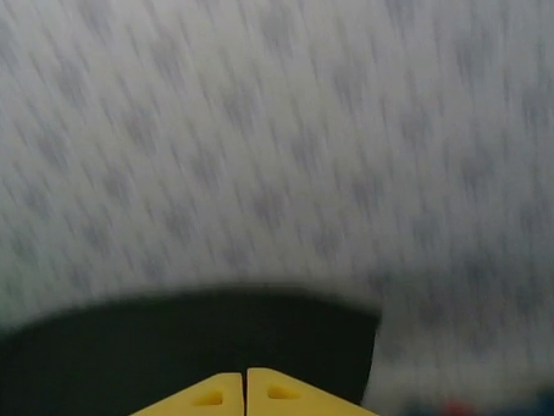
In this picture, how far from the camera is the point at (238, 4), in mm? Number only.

453

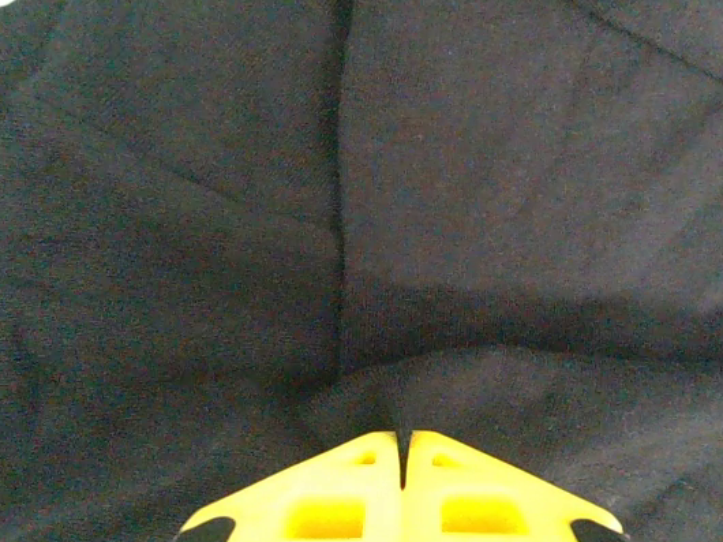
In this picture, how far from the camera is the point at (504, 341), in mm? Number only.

128

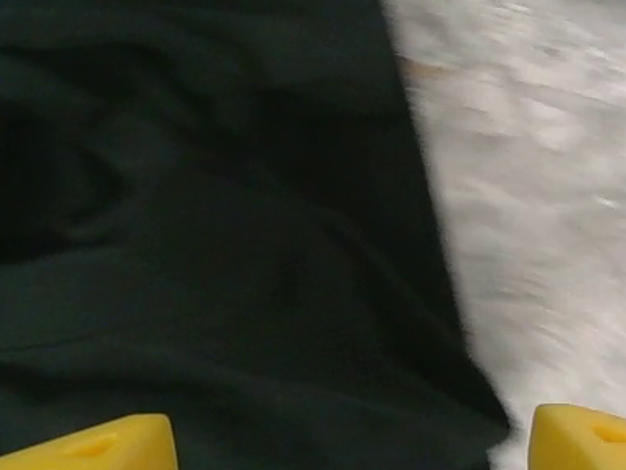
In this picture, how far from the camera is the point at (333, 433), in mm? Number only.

175

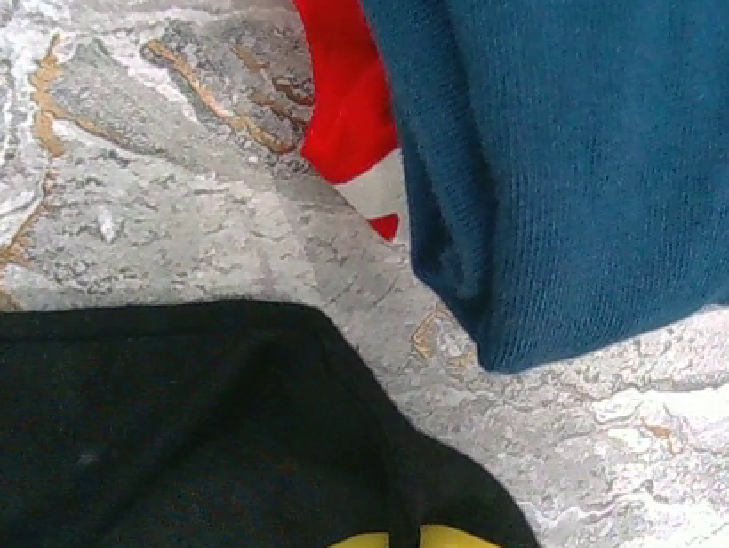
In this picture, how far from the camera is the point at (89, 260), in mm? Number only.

106

